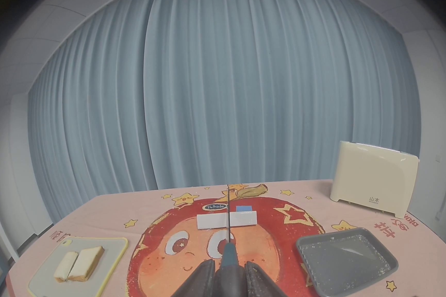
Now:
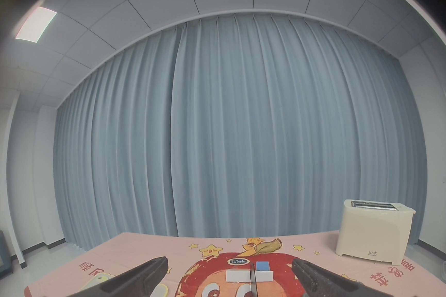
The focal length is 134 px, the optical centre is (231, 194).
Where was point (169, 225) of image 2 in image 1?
[149, 186]
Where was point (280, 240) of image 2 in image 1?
[266, 186]
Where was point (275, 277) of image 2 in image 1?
[260, 221]
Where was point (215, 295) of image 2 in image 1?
[182, 245]
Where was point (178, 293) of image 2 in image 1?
[139, 246]
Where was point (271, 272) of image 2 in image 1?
[254, 214]
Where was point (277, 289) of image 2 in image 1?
[261, 235]
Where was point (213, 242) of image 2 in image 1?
[189, 191]
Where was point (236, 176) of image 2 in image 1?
[217, 125]
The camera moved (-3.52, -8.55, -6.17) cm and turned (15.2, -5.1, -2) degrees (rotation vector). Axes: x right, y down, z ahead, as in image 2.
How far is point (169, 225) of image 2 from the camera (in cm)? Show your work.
Same point in image 1: (149, 186)
Lens distortion: too large to triangulate
Depth: about 102.9 cm
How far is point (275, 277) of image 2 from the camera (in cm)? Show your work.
Same point in image 1: (260, 221)
Lens distortion: too large to triangulate
Depth: about 29.8 cm
